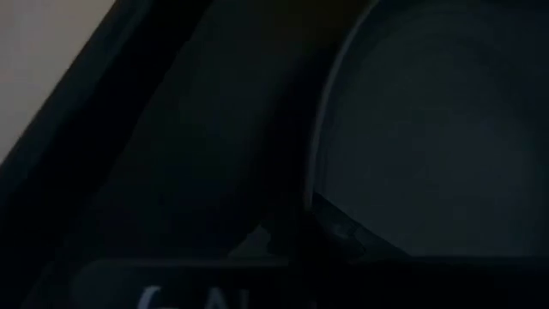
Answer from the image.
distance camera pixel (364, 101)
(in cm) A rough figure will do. Roughly 13 cm.
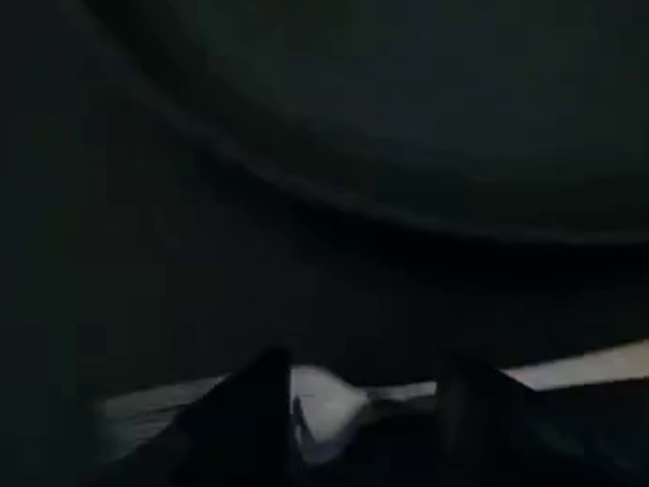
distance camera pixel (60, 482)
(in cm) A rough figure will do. Roughly 15 cm.
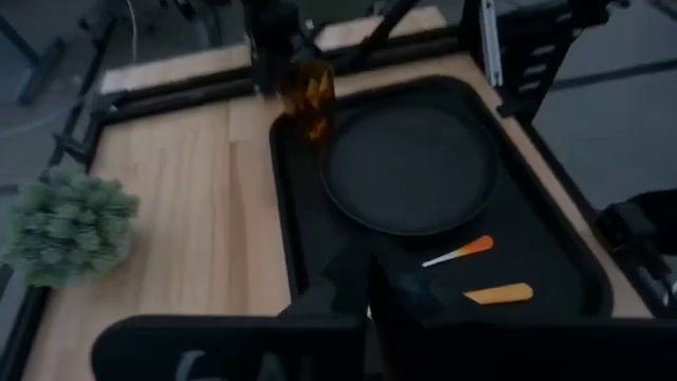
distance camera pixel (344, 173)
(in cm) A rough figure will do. Roughly 53 cm.
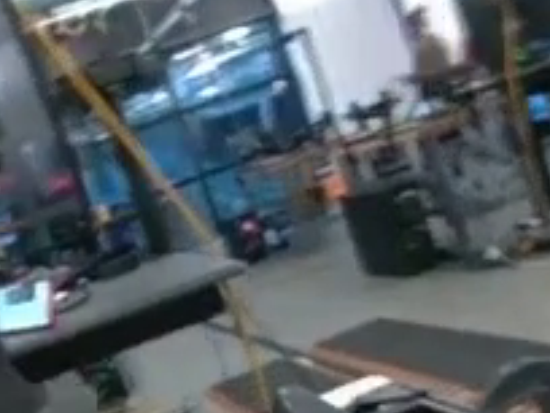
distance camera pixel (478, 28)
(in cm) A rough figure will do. Roughly 489 cm.
